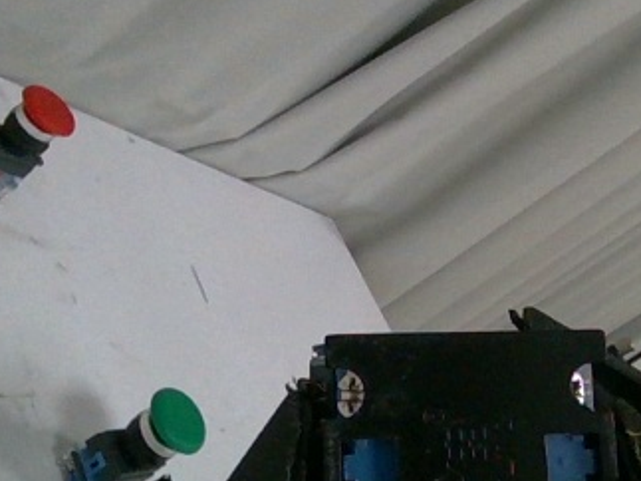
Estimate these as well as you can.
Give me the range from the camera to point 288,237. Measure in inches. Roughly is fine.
~35 inches.
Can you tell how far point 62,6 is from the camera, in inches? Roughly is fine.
~22 inches.
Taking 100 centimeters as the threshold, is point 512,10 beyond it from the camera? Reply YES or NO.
NO.
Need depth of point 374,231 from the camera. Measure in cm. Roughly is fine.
~104 centimeters.
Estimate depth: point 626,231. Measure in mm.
~1161 millimeters.
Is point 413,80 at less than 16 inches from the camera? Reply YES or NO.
NO.
